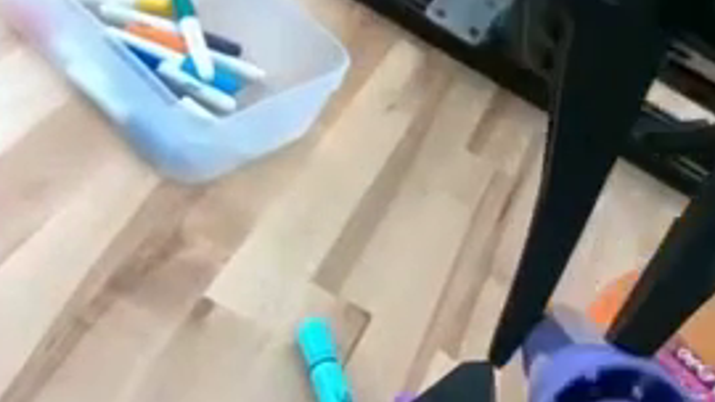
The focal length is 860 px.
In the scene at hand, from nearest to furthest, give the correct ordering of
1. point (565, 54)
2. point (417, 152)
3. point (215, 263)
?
1. point (565, 54)
2. point (215, 263)
3. point (417, 152)

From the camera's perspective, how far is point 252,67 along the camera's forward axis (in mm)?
622

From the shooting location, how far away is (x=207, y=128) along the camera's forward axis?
513 mm

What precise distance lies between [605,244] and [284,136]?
247 mm

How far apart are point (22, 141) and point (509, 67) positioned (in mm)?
363

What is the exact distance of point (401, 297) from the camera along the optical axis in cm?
54.2

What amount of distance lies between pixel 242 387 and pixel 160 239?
101 millimetres

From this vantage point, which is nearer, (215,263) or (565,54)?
(565,54)

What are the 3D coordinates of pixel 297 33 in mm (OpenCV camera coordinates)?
(-36, -113, 614)

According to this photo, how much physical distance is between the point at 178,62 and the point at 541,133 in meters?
0.28

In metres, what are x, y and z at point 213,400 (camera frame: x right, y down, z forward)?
(-0.071, 0.103, 0.461)

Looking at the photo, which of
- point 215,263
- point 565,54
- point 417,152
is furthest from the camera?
point 417,152

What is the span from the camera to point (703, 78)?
18.3 cm

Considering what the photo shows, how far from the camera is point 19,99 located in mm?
553

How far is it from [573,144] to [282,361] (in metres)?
0.34

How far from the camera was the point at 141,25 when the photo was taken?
0.61m

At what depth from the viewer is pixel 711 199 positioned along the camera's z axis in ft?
0.56

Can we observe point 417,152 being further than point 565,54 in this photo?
Yes

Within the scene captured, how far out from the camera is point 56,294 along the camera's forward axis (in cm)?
47.7

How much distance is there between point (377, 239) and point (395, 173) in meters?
0.07

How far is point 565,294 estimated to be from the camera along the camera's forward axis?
1.922 ft

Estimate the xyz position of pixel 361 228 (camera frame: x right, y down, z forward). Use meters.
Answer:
(0.005, 0.018, 0.569)
